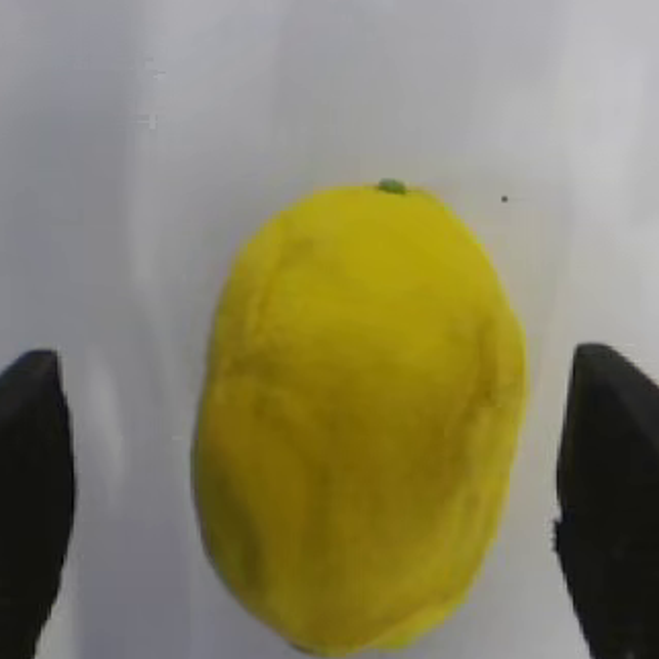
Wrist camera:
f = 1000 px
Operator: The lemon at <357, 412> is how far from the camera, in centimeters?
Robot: 12.9 cm
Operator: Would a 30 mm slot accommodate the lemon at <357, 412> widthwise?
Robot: no
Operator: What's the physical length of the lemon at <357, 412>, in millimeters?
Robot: 67 mm
